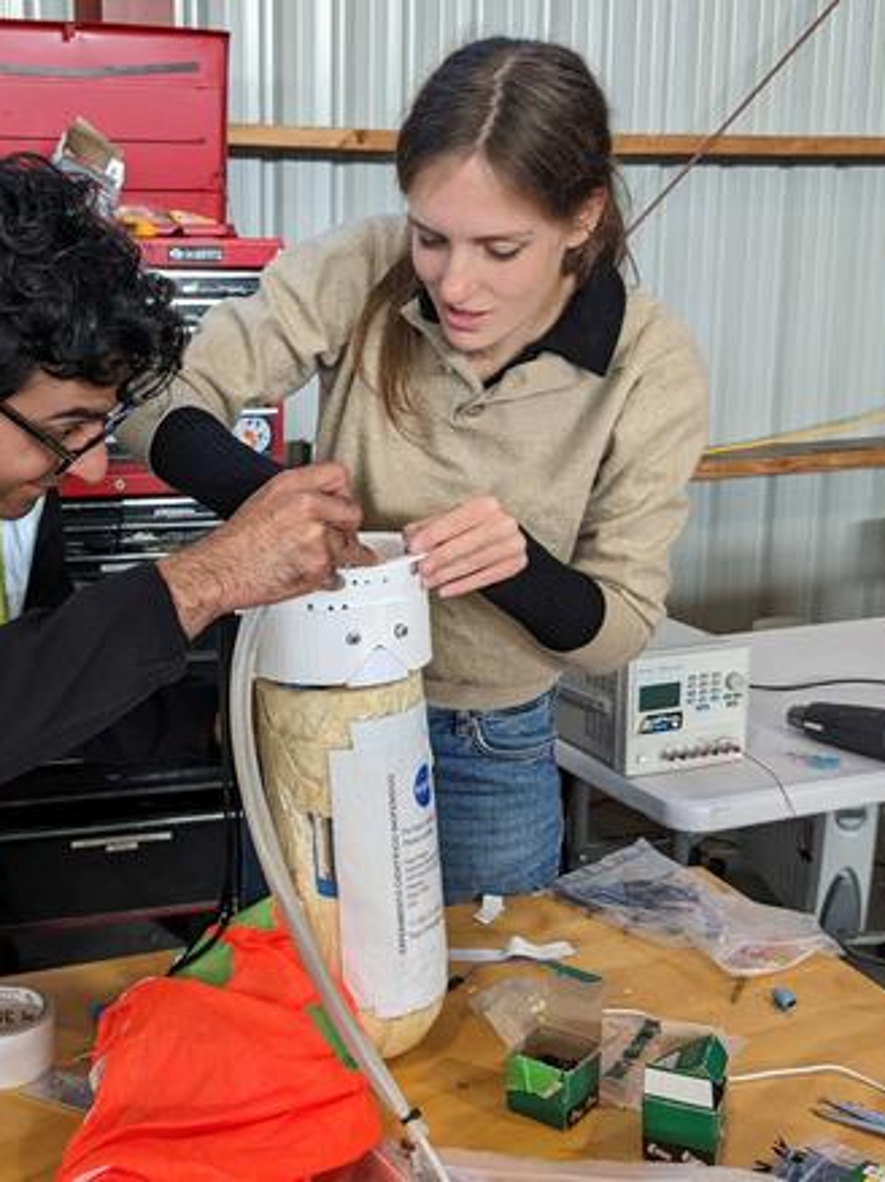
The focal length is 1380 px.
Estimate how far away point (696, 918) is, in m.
1.31
